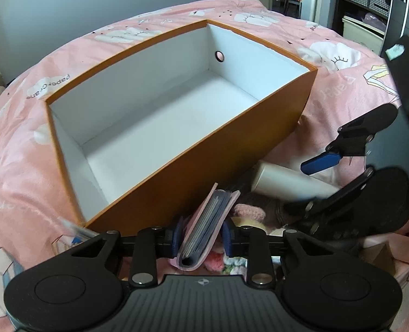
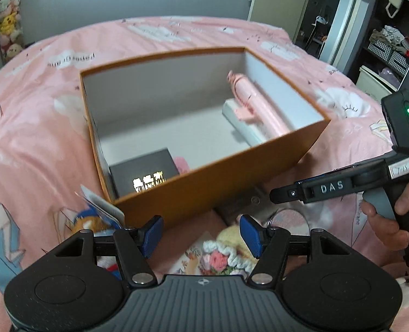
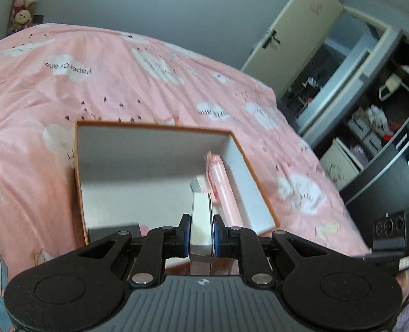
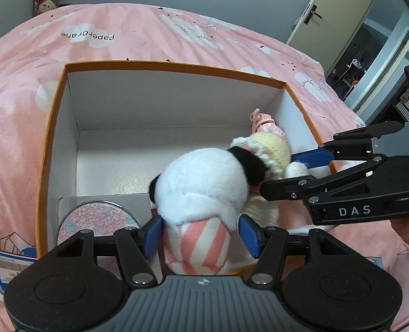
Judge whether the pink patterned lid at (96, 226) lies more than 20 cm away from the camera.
no

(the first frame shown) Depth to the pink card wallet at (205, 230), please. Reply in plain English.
13.3 cm from the camera.

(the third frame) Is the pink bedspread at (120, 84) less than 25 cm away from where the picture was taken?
no

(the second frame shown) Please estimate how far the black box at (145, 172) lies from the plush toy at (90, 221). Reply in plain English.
They're about 8.2 cm apart.

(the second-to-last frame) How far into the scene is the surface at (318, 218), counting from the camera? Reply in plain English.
The depth is 39.7 cm.

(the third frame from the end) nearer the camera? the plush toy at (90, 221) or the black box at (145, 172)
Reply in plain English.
The plush toy is nearer.

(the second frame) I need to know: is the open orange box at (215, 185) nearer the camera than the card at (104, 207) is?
no

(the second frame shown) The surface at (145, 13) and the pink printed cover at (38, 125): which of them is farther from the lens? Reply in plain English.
That would be the surface at (145, 13).

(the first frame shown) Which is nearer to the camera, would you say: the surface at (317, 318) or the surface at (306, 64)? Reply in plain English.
The surface at (317, 318), I think.

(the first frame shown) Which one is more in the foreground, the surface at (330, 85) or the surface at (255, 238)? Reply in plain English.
The surface at (255, 238), I think.

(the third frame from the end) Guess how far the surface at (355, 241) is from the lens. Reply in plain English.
21.6 cm from the camera.

